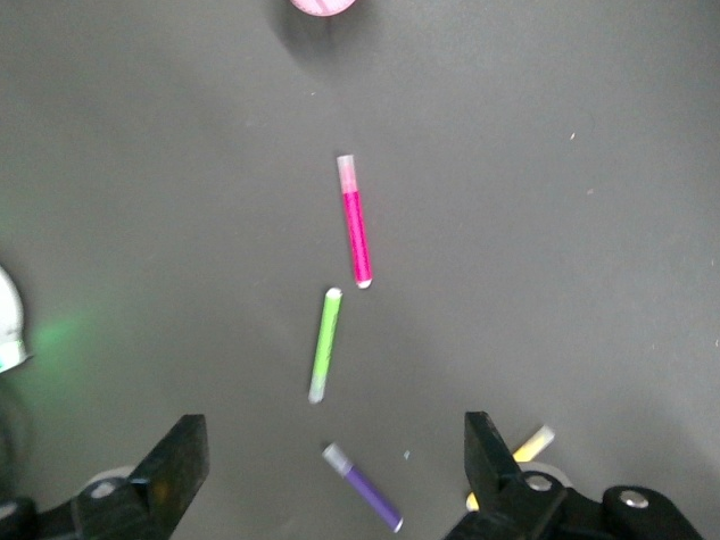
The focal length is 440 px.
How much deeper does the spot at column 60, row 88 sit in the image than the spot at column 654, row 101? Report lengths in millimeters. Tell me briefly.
About 72 mm.
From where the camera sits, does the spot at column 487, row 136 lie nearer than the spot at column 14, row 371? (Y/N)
Y
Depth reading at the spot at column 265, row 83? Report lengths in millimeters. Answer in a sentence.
The spot at column 265, row 83 sits about 429 mm away.
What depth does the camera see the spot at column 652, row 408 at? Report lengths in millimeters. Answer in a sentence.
It's roughly 454 mm from the lens.
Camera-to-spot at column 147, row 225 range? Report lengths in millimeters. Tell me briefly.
About 482 mm.
